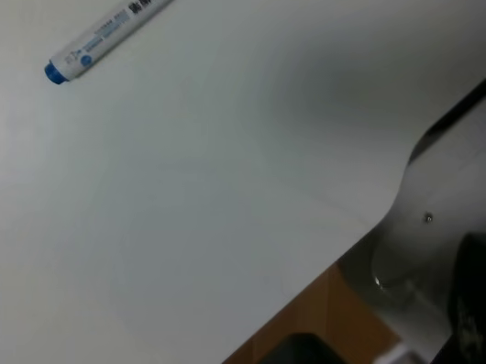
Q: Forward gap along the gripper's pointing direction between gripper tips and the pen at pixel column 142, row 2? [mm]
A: 205 millimeters
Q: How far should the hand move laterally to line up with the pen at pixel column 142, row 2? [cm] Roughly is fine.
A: left: 3 centimeters
